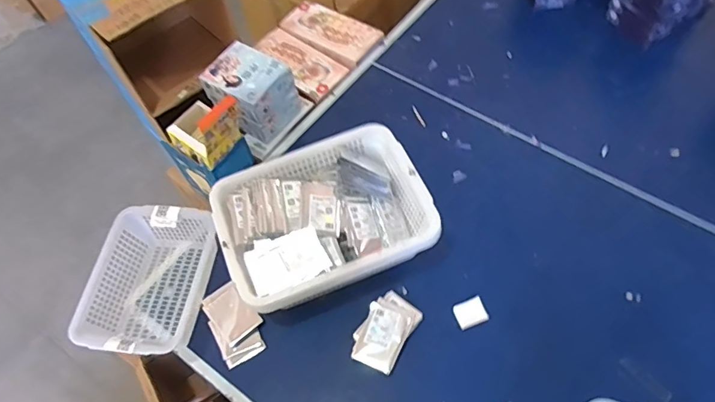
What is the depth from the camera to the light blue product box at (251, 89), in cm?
100.3
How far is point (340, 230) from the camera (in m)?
0.789
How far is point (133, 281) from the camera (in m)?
0.808
